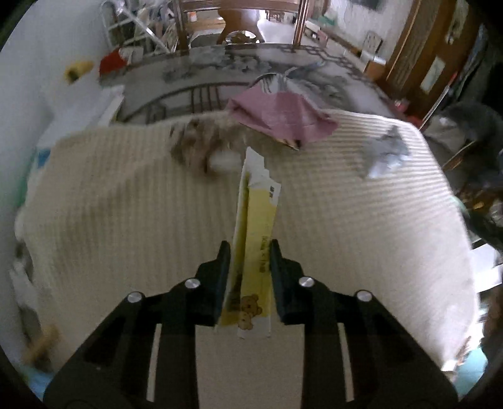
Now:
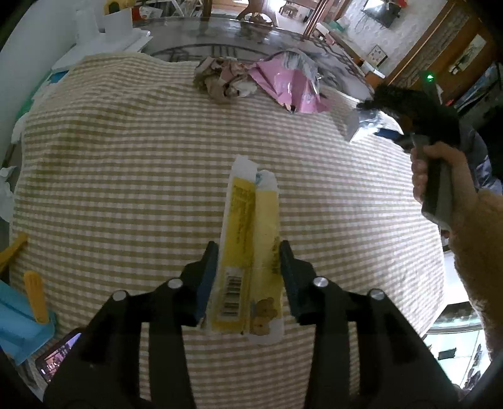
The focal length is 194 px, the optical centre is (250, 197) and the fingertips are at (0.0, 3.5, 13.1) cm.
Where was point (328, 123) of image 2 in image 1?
[339, 160]
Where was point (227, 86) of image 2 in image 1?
[206, 160]
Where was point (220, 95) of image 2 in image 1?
[200, 172]
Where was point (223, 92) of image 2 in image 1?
[204, 167]
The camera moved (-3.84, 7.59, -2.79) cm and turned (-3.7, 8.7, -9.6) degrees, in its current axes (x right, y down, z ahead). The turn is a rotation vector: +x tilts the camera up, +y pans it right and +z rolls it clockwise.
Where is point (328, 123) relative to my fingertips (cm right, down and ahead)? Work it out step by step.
Match in image 1: (339, 160)
Lens distortion: too large to triangulate
Depth: about 28.0 cm
Right of the camera: about 12.8 cm
Down from the camera: about -11.9 cm
From the fingertips = (right, down, depth) - fingertips = (12.8, -11.9, 28.0) - (0.0, 3.5, 13.1) = (12.8, -15.4, 14.9) cm
Between the fingers? no
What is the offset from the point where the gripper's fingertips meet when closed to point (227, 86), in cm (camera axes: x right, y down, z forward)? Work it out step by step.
Match in image 1: (206, 160)
Lens distortion: too large to triangulate
Depth: about 21.0 cm
Right of the camera: about -2.8 cm
Down from the camera: about -13.5 cm
From the fingertips = (right, down, depth) - fingertips = (-2.8, -13.5, 21.0) - (0.0, 3.5, 13.1) = (-2.8, -17.0, 7.9) cm
Between the fingers? no
